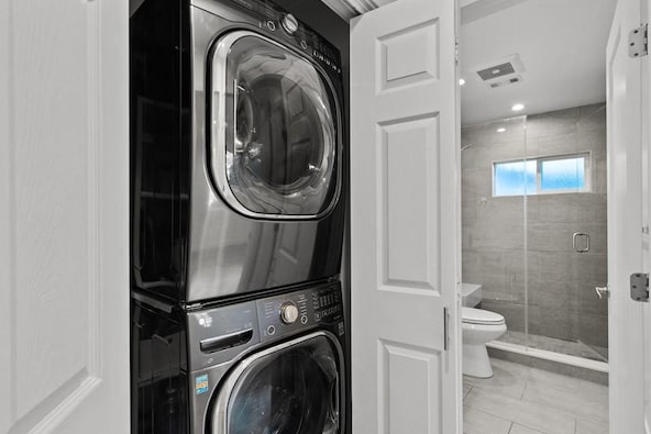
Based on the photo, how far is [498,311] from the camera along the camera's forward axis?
3.65 meters

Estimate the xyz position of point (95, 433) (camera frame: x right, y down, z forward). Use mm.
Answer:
(-314, 296, 452)

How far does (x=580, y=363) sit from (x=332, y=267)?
281 centimetres

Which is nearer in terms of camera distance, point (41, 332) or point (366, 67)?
point (41, 332)

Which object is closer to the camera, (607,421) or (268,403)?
(268,403)

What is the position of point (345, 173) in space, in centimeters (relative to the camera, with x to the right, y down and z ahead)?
(8, -18, 142)

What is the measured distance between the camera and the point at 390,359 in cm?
131

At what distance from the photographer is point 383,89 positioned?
132 cm

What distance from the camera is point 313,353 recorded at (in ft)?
3.87

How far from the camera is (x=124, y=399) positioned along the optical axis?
53 centimetres

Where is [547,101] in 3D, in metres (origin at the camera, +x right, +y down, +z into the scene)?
(2.04, -1.06, 3.16)

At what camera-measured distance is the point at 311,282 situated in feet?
4.01

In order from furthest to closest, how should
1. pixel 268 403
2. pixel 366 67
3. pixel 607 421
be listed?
pixel 607 421, pixel 366 67, pixel 268 403

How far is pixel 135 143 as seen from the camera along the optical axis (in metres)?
1.08

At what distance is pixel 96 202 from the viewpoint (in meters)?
0.46

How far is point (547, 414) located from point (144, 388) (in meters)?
2.52

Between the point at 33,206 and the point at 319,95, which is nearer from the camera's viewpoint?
the point at 33,206

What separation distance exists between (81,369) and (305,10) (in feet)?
5.37

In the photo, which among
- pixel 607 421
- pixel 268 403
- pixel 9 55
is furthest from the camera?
pixel 607 421

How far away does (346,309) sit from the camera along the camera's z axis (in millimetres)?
1489

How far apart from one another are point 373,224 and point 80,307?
1.04 meters

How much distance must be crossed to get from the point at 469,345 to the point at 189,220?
9.16ft

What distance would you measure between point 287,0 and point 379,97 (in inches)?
26.2
